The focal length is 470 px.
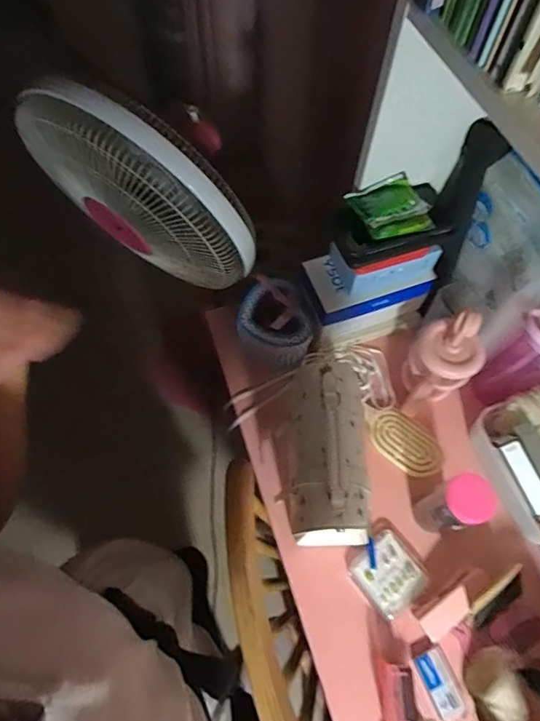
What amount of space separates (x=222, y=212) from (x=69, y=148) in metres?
0.210

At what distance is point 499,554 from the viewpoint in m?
0.678

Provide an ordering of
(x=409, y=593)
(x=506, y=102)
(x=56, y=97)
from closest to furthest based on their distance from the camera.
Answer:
(x=506, y=102) < (x=56, y=97) < (x=409, y=593)

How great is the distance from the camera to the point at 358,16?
1.146 m

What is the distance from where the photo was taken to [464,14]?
1.173ft

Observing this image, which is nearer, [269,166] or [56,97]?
[56,97]

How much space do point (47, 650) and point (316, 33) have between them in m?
1.458

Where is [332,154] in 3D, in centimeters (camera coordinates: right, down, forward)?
(21.5, -71.4, 156.5)

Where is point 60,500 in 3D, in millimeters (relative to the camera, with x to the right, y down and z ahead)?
(-622, 410, 1442)

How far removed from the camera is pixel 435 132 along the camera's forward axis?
565mm

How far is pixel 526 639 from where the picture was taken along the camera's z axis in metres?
0.642

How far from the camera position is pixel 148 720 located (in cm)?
29.2

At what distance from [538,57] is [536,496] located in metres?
0.527

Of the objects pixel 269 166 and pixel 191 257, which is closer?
pixel 191 257

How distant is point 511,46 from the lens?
0.325m

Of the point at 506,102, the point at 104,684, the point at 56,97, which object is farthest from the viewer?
the point at 56,97

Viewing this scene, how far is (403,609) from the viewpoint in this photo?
0.641m

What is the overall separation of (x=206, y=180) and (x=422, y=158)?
0.287 metres

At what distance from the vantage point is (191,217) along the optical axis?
2.012 feet

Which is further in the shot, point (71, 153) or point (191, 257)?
point (191, 257)

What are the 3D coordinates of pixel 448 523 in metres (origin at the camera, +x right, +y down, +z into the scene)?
(0.229, 0.206, 0.616)

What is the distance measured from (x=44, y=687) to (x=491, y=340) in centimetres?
64.4

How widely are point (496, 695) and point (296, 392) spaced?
352mm
